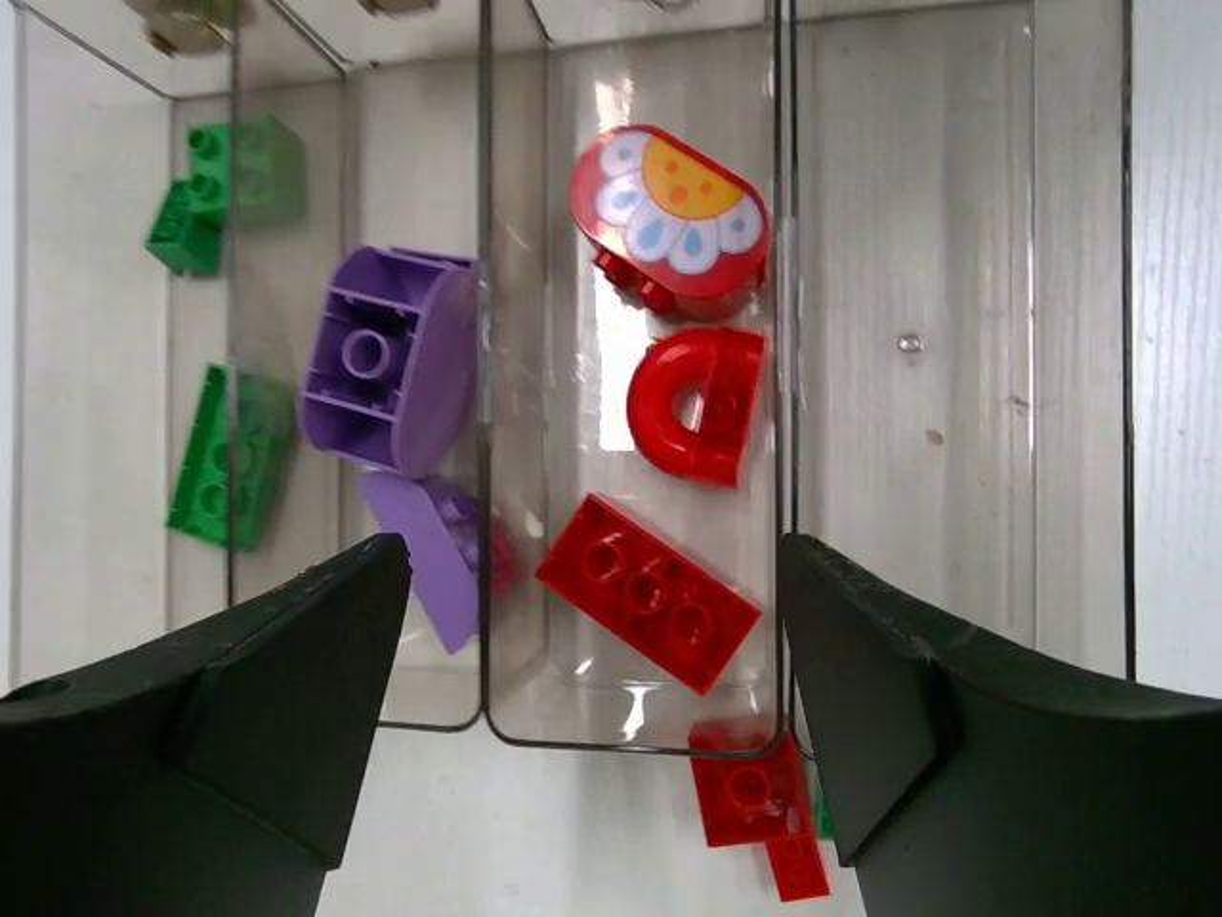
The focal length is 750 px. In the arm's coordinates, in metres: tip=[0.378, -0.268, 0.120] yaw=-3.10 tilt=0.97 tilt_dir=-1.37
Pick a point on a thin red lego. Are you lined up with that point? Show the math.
Thin red lego: at (613, 568)
Going straight down, the gripper lands at: (657, 538)
Offset right in the picture ≈ -0.013 m
Offset up in the picture ≈ -0.009 m
Picture right, in the arm's axes = (cos(yaw), sin(yaw)) = (cos(-3.10), sin(-3.10)) = (-0.999, -0.042)
Picture up, in the arm's axes = (-sin(yaw), cos(yaw)) = (0.042, -0.999)
Move = offset right · picture right + offset up · picture up = -0.013 · (-0.999, -0.042) + (-0.009) · (0.042, -0.999) = (0.013, 0.010) m
New position = tip + move = (0.378, -0.268) + (0.013, 0.010) = (0.391, -0.258) m
Distance to move = √(0.013² + 0.010²) = 0.016 m
Lined up (within 0.02 m)? 0.016 < 0.02, so yes
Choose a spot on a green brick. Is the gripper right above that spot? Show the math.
Green brick: at (184, 243)
Going straight down, the gripper lands at: (657, 538)
Offset right in the picture ≈ -0.174 m
Offset up in the picture ≈ 0.107 m
Picture right, in the arm's axes = (cos(yaw), sin(yaw)) = (cos(-3.10), sin(-3.10)) = (-0.999, -0.042)
Picture up, in the arm's axes = (-sin(yaw), cos(yaw)) = (0.042, -0.999)
Move = offset right · picture right + offset up · picture up = -0.174 · (-0.999, -0.042) + 0.107 · (0.042, -0.999) = (0.178, -0.100) m
New position = tip + move = (0.378, -0.268) + (0.178, -0.100) = (0.556, -0.368) m
Distance to move = √(0.178² + (-0.100)²) = 0.204 m
Lined up (within 0.02 m)? 0.204 ≥ 0.02, so no
